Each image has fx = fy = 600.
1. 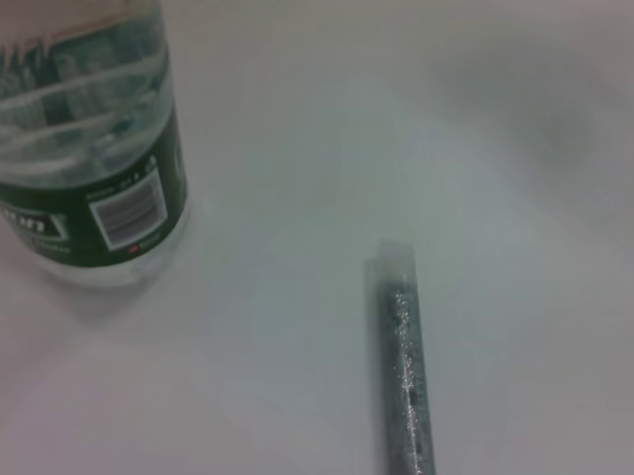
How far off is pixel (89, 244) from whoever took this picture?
Measured from the camera, pixel (89, 244) is 18cm away.
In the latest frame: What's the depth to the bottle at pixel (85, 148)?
From the lens, the bottle at pixel (85, 148) is about 15cm away.
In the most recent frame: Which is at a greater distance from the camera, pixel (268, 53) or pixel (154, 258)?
Of the two, pixel (268, 53) and pixel (154, 258), the farther is pixel (268, 53).
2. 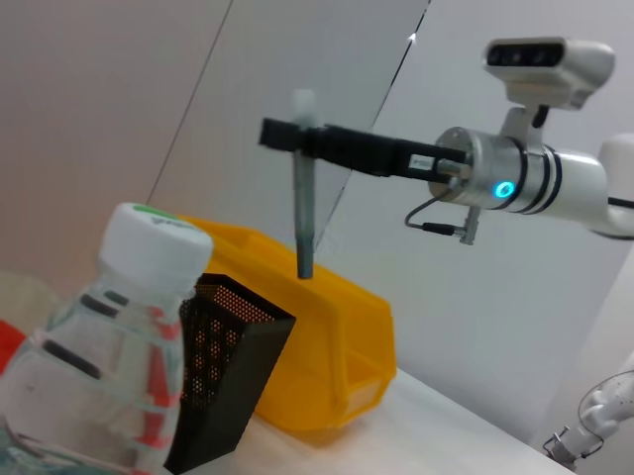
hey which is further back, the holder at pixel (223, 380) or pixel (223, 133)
Of the pair the holder at pixel (223, 380) and pixel (223, 133), the one farther out is pixel (223, 133).
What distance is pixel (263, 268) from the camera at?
Pixel (263, 268) is at a depth of 51cm.
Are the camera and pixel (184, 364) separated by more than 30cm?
yes
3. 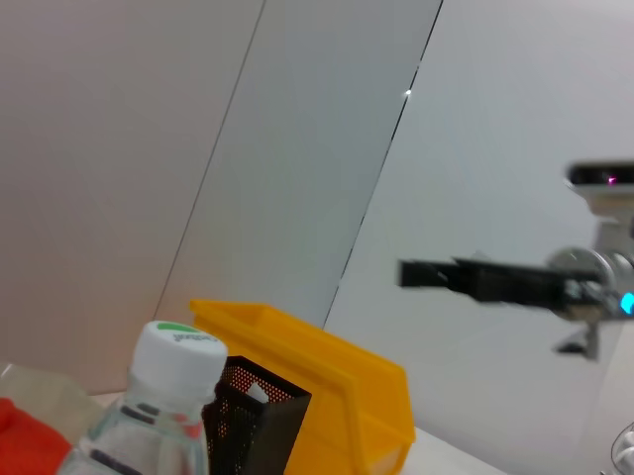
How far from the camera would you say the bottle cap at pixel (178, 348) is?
The distance from the camera to the bottle cap at pixel (178, 348) is 21cm.
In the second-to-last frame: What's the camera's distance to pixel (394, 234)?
As far as I can tell, pixel (394, 234) is 92cm from the camera.
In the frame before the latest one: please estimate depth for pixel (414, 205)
The z-distance from the camera to pixel (414, 205) is 91cm.
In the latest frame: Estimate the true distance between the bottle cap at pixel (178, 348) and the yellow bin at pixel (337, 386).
A straight line from the bottle cap at pixel (178, 348) to the yellow bin at pixel (337, 386) would be 32cm long.
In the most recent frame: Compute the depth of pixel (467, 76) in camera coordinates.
The z-distance from the camera to pixel (467, 76) is 94cm.
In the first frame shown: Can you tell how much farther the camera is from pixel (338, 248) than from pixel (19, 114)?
The distance from the camera to pixel (338, 248) exceeds that to pixel (19, 114) by 11cm.
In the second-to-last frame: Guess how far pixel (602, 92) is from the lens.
The distance between the camera and pixel (602, 92) comes out to 83cm.
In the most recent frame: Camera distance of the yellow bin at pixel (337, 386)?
The yellow bin at pixel (337, 386) lies at roughly 51cm from the camera.
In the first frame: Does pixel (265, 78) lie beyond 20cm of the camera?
yes
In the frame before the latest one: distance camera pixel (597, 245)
Pixel (597, 245) appears at a camera distance of 82cm.
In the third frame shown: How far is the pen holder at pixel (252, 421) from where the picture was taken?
The camera sees the pen holder at pixel (252, 421) at a depth of 40cm.
